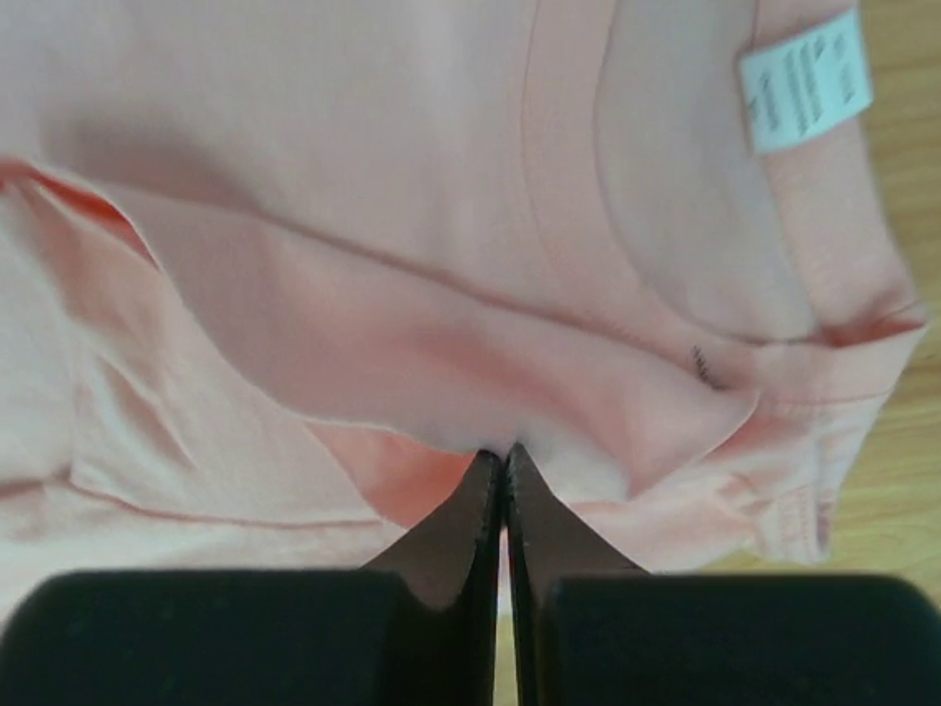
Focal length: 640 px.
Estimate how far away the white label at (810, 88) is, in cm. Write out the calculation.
Actual size ≈ 2.5 cm
Opposite edges: (789, 39), (827, 129)
Size in the image = √((827 - 789)² + (129 - 39)²) = 98 px
Distance from the camera = focal length × actual size / size in the image = 640 × 2.5 / 98 = 16.3 cm
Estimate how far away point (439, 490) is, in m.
0.199
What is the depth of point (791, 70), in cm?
16.3
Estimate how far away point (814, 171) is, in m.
0.183
